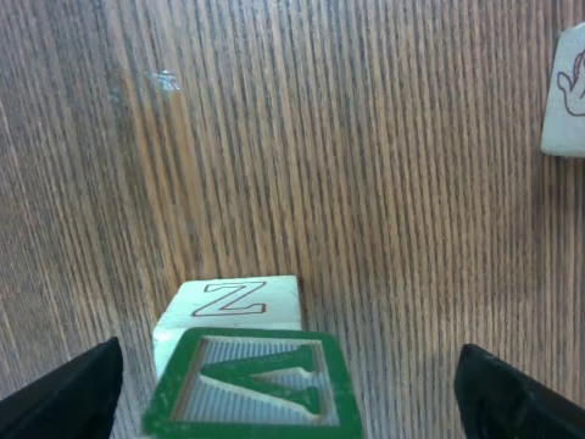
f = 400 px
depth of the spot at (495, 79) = 99 millimeters
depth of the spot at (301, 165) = 103 millimeters
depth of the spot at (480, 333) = 114 millimeters
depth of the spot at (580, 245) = 109 millimeters
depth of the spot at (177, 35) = 95 millimeters
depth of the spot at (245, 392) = 61 millimeters
